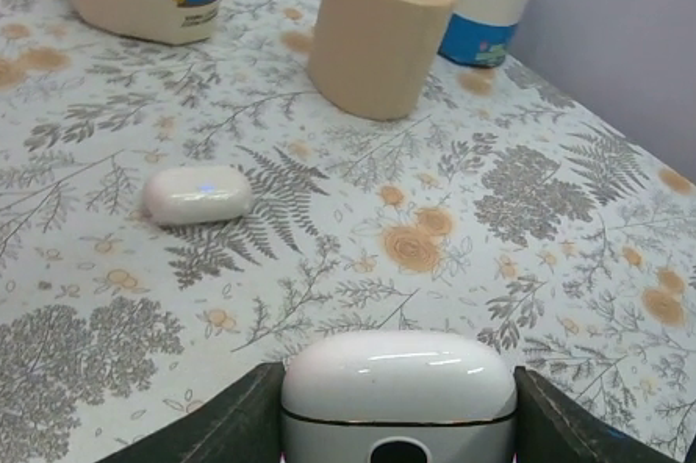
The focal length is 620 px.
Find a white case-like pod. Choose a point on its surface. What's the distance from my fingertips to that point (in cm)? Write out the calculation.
Where the fingertips would meet: pixel (399, 381), depth ≈ 14.9 cm
White case-like pod: pixel (398, 418), depth ≈ 12.8 cm
Ahead = object depth − fingertip depth = 12.8 − 14.9 = -2.1 cm
Right of the fingertips ≈ 0.0 cm
Down from the fingertips ≈ 0.5 cm
Total distance = √(ahead² + right² + down²) = √((-2.1)² + 0.0² + 0.5²) = 2.2 cm
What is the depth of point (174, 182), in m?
0.376
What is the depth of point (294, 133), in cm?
48.7
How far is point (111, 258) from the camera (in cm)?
35.4
